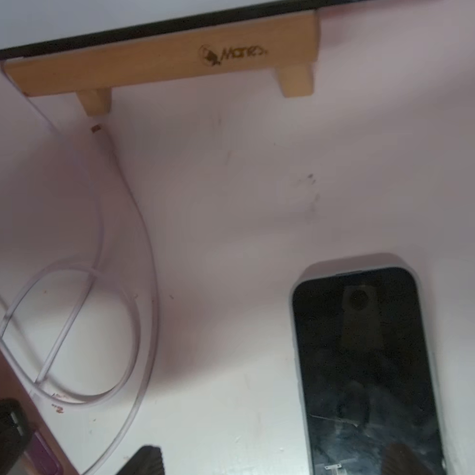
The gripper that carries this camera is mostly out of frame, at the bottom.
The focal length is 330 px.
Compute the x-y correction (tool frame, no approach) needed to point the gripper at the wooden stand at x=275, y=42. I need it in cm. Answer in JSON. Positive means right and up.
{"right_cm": 0.2, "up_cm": 11.5}
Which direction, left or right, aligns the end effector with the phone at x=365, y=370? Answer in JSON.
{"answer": "right"}
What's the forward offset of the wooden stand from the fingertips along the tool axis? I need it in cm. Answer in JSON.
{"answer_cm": 13.0}
